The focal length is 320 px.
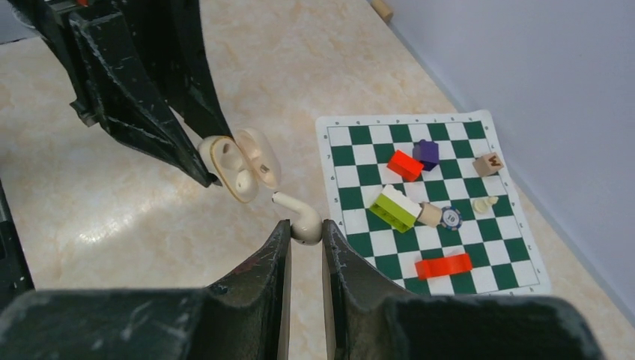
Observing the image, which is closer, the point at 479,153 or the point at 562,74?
the point at 562,74

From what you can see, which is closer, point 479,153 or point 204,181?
point 204,181

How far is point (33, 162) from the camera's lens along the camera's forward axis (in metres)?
0.450

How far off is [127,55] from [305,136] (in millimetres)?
370

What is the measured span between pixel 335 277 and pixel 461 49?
626 millimetres

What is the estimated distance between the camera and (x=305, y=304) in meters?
0.436

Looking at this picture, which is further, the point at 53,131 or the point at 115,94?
the point at 53,131

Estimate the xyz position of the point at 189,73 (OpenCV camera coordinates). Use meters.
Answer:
(-0.085, -0.072, 0.214)

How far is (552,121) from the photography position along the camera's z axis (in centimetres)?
50.6

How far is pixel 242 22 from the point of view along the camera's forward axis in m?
0.611

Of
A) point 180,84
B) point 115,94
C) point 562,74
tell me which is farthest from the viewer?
point 562,74

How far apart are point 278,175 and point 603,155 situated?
19.65 inches

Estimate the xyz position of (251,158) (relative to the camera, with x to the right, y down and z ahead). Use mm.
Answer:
(-46, -16, 226)

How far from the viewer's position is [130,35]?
19.2 centimetres

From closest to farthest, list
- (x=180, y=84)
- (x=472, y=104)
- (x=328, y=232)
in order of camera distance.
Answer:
(x=328, y=232) < (x=180, y=84) < (x=472, y=104)

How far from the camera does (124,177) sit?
46.2cm

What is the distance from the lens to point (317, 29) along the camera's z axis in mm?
635

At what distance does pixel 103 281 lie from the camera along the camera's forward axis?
0.407 metres

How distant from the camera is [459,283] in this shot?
0.481 m

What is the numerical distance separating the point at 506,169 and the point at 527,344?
63.0 cm

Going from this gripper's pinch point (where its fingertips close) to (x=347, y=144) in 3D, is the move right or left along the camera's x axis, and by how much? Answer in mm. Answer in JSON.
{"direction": "right", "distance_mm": 54}

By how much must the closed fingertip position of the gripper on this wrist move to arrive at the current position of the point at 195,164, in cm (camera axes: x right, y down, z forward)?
(-8.0, -3.2, 7.2)

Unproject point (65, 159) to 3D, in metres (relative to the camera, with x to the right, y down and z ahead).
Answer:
(-0.361, -0.033, 0.459)

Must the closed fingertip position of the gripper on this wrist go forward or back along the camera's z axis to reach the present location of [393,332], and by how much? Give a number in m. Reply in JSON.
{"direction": "back", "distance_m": 0.116}

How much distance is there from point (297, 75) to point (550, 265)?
0.531 meters

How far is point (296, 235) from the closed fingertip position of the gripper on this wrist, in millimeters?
11

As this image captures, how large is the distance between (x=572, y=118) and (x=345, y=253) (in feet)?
1.784
